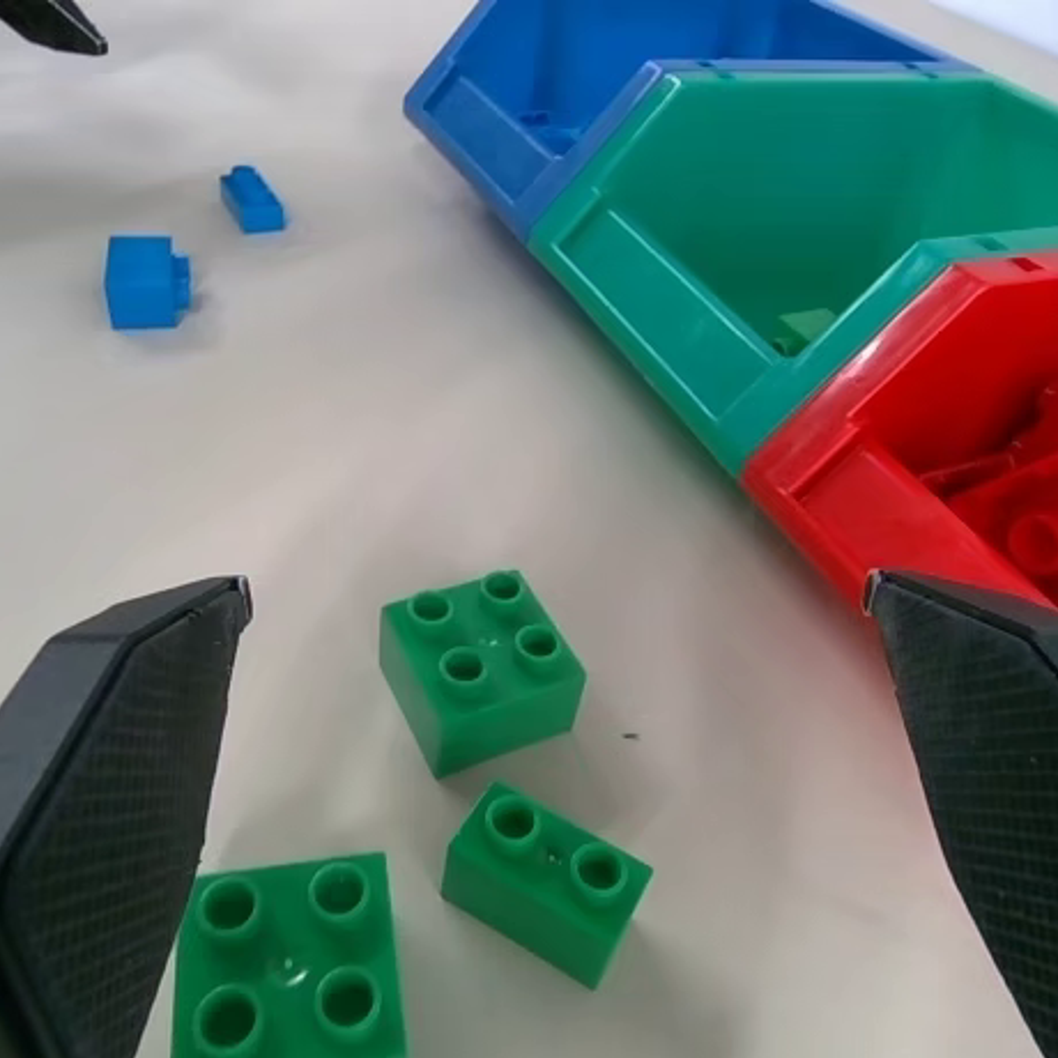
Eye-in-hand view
**From this vantage point, how far off is the blue block at 148,281? Roughly is fine. Don't use digits.**
Ten inches

**If I'm looking through this camera, how far away is the green block at 290,1017? Roughly is fine. Don't use digits.**
Five inches

**How distant is the green block at 290,1017 from the blue block at 148,281? Roughly is fine. Don't use digits.**
Eight inches

**Can I get the width of the blue block at 148,281? Roughly is fine. Don't use digits.**
One inch

